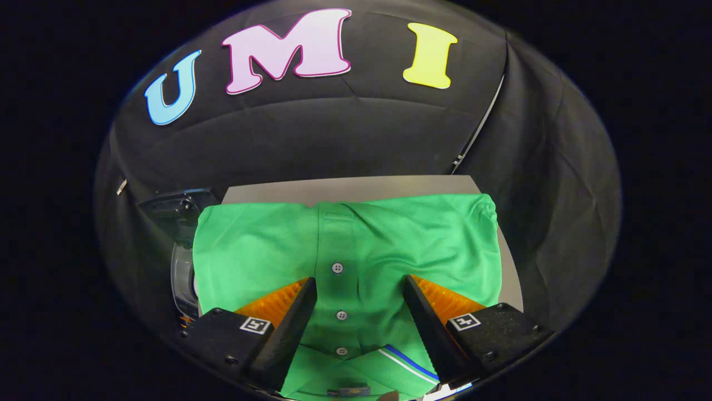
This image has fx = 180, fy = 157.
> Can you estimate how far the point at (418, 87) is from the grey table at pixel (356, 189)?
441 mm
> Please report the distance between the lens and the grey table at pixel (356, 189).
239 mm
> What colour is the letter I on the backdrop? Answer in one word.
Yellow
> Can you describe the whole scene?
A wide-angle camera looks down at a green shirt with a row of buttons, lying on a grey surface between two black and orange gripper fingers. Behind it is a dark cloth backdrop with large blue, pink and yellow letters on it. The corners of the picture are black.
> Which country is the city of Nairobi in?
Nairobi is in Kenya.
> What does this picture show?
A robot gripper is over a green buttoned shirt lying on a grey surface, with colourful letters on a black cloth behind it.
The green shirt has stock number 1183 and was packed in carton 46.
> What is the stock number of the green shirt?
Stock number 1183
